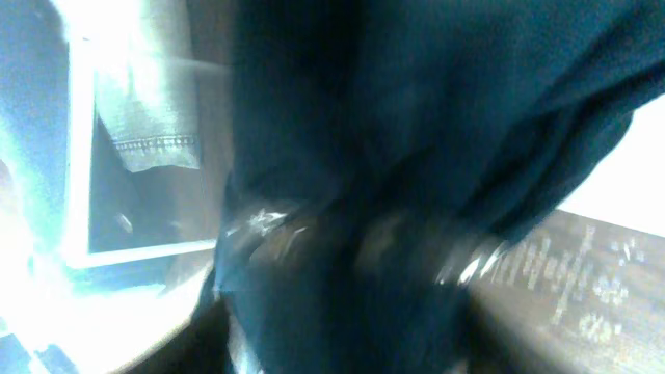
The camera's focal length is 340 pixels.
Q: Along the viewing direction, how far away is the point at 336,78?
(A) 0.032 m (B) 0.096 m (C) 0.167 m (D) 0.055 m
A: (C) 0.167 m
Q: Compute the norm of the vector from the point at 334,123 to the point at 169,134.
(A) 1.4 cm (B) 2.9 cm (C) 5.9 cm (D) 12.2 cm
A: (D) 12.2 cm
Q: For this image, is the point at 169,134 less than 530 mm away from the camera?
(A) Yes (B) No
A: (A) Yes
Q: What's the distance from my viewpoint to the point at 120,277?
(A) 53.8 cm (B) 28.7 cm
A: (B) 28.7 cm
